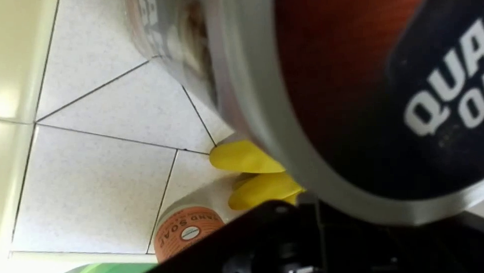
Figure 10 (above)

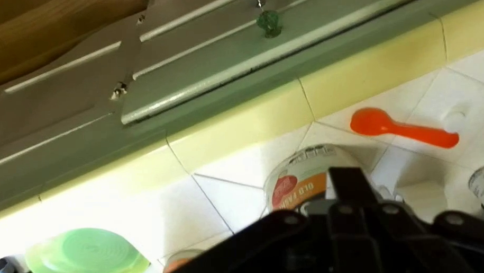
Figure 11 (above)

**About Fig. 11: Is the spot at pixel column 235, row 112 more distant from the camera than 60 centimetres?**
No.

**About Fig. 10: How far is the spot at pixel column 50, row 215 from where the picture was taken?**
The spot at pixel column 50, row 215 sits about 30.3 centimetres away.

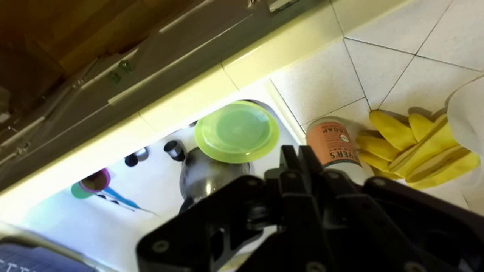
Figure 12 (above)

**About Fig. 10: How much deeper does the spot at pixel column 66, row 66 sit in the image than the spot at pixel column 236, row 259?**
17.5 centimetres.

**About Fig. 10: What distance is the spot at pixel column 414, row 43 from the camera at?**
7.5 centimetres from the camera.

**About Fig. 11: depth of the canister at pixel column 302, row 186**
The depth is 40.4 centimetres.

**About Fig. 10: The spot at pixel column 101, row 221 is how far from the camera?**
Roughly 32.2 centimetres.

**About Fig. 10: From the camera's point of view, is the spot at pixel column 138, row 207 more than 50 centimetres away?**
No.

